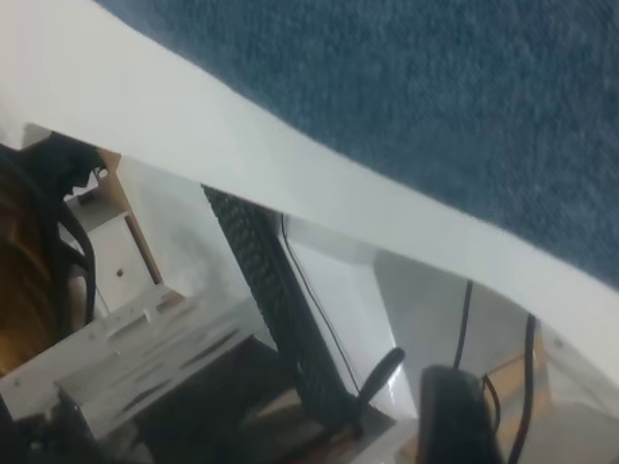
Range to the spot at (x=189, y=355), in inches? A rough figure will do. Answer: 56 in
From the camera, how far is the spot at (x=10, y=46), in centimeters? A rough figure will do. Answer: 39 cm
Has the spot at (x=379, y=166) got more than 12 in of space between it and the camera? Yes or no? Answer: no
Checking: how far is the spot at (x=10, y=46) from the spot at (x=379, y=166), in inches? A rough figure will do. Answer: 11 in
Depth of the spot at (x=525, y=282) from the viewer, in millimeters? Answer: 172 mm
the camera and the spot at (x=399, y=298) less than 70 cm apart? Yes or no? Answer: no
